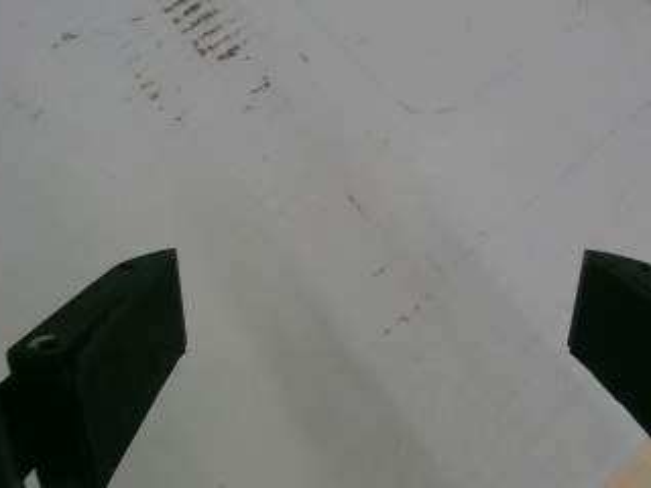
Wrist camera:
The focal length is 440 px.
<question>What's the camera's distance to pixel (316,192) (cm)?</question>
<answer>It's roughly 24.9 cm from the lens.</answer>
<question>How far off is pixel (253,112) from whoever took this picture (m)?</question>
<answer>The depth is 0.266 m.</answer>
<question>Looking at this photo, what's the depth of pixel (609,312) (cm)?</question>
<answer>About 8.4 cm.</answer>
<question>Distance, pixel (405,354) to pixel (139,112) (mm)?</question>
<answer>Roughly 206 mm.</answer>
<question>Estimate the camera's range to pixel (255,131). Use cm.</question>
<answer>Approximately 26.2 cm.</answer>
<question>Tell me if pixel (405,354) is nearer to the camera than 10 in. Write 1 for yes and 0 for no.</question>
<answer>1</answer>
